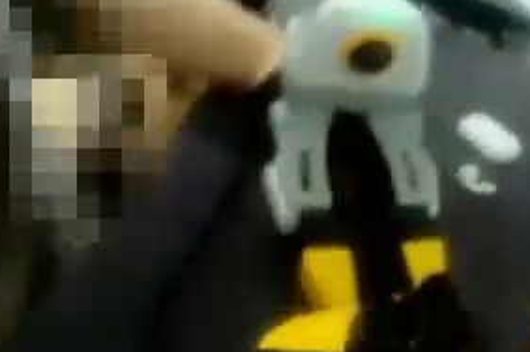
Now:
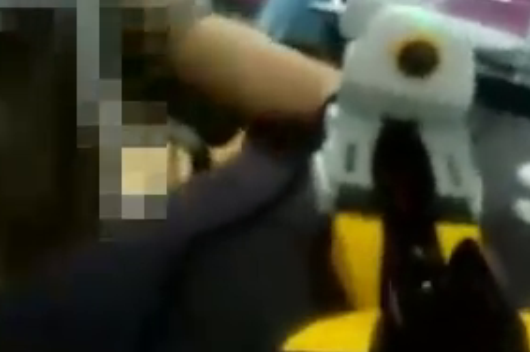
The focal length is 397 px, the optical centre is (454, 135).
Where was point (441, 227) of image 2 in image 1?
[406, 247]
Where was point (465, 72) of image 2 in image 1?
[427, 68]
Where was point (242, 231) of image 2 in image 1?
[206, 253]
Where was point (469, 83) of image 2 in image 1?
[430, 78]
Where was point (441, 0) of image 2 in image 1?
out of view
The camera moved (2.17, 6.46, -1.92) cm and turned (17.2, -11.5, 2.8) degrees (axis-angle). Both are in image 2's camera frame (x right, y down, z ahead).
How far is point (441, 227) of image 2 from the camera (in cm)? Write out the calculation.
In image 1: (406, 247)
Lens distortion: small
Without the rotation = (406, 247) rotated by (-17.2, 11.5, -2.8) degrees = (495, 393)
Disparity in y = 393 - 227 = 166 px
Pixels from centre = 393 - 135 = 258 px
Depth = (focal length · move down - pixels from centre · move ahead) / disparity = (397 · 6.46 - 258 · (-1.92)) / 166 = (2564.62 - (-495.36)) / 166 = 3059.98 / 166 = 18.4 cm
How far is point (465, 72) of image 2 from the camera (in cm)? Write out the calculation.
In image 1: (427, 68)
Lens distortion: small
Without the rotation = (427, 68) rotated by (-17.2, 11.5, -2.8) degrees = (507, 188)
Disparity in y = 188 - 72 = 116 px
Pixels from centre = 188 - 135 = 53 px
Depth = (focal length · move down - pixels from centre · move ahead) / disparity = (397 · 6.46 - 53 · (-1.92)) / 116 = (2564.62 - (-101.76)) / 116 = 2666.38 / 116 = 23.0 cm
